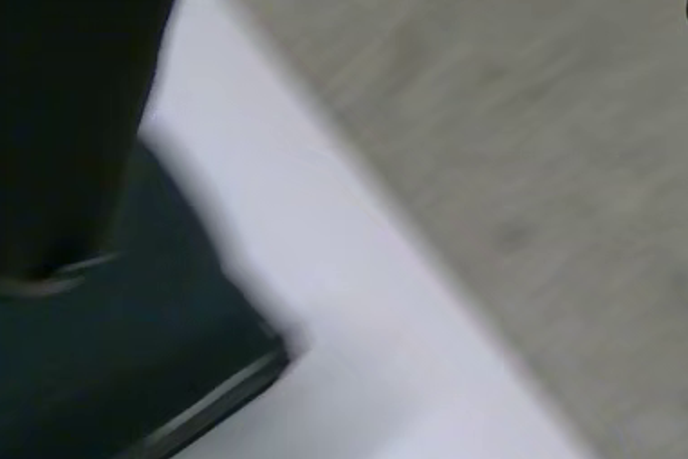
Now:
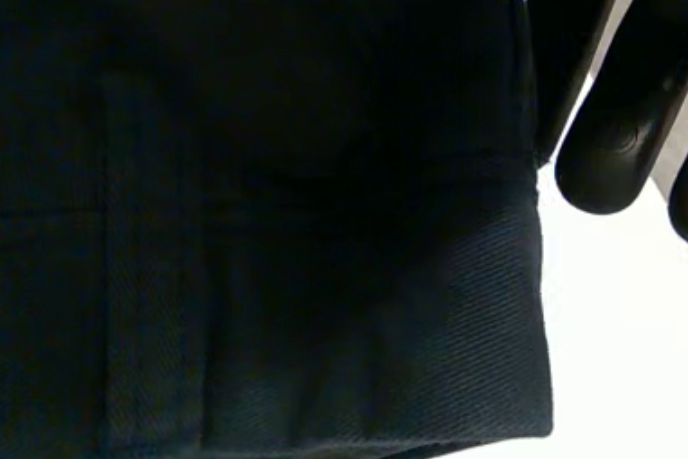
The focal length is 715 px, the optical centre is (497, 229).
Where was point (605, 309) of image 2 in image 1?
out of view
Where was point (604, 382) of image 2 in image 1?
out of view
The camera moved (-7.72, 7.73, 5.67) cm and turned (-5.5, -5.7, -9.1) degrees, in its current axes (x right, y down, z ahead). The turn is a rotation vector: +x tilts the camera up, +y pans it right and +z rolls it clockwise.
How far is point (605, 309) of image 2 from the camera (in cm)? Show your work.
Same point in image 1: out of view, so can't triangulate
Estimated depth ≈ 37.3 cm
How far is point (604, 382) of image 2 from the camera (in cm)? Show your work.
Same point in image 1: out of view, so can't triangulate
Estimated depth ≈ 33.3 cm
